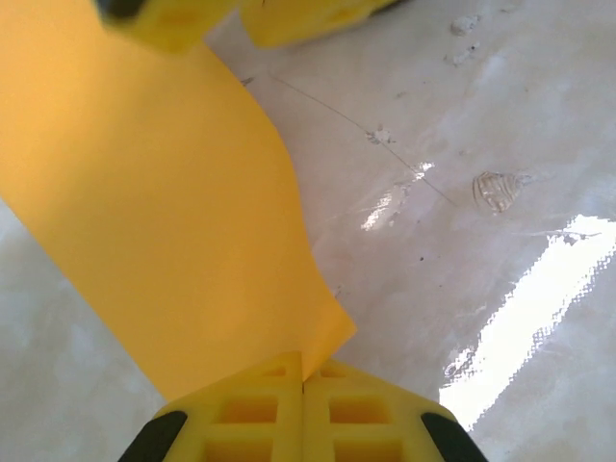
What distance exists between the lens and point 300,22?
11.0 centimetres

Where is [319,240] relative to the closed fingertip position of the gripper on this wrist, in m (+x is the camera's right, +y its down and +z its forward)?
(0.005, -0.032, 0.035)

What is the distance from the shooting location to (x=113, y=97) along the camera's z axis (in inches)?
5.52

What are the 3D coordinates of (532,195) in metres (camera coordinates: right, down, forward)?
(0.074, -0.012, 0.120)

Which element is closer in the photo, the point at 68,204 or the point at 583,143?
the point at 583,143

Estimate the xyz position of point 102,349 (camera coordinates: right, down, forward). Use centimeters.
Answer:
(-7.4, 4.3, 13.9)

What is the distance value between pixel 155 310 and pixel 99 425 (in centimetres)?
4.8

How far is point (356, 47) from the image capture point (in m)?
0.131

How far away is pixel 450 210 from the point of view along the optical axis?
0.123m

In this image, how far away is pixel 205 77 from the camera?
0.448 feet

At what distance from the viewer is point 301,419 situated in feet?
0.203

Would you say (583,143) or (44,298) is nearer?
(583,143)

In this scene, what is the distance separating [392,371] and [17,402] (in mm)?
140

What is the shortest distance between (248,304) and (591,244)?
0.364 feet

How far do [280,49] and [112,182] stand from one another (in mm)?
78

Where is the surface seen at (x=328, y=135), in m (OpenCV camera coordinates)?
(0.009, -0.034, 0.131)

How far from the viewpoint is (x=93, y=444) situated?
13.7 cm

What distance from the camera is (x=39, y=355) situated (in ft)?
0.467

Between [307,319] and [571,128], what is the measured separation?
105mm

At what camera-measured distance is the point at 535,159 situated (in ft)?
0.394

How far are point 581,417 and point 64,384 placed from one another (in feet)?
0.576

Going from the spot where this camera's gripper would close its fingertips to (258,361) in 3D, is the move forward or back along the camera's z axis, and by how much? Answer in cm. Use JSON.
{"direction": "forward", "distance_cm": 3.4}

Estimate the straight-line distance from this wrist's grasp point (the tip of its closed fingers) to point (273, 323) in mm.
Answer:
36

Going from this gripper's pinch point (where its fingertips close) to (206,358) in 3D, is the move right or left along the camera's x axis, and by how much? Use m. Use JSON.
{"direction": "left", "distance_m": 0.034}
